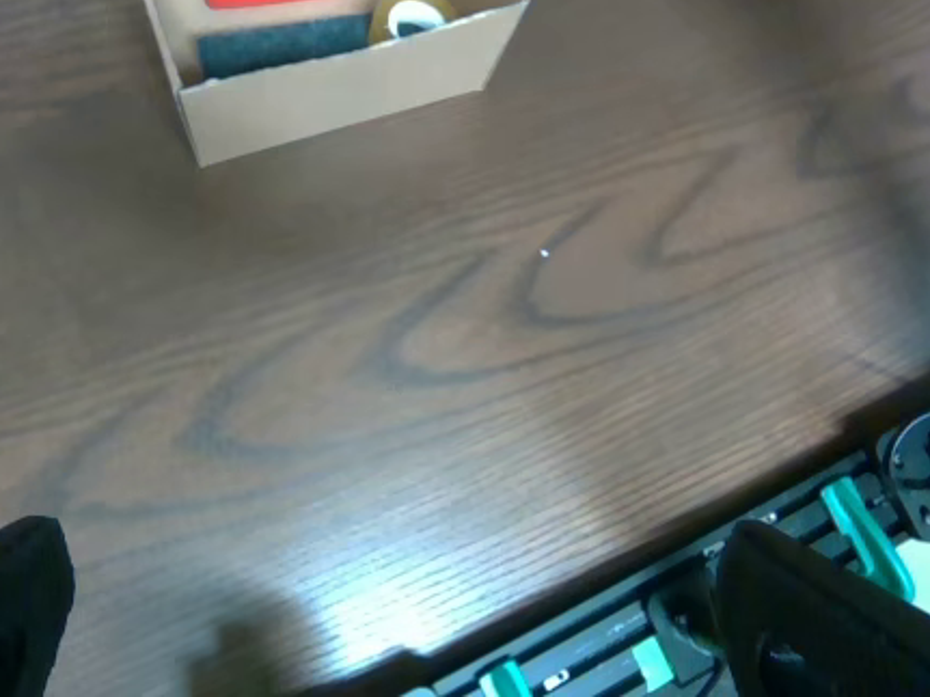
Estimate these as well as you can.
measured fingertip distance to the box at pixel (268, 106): 32.3 centimeters
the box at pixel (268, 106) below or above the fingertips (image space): above
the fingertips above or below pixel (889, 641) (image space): above
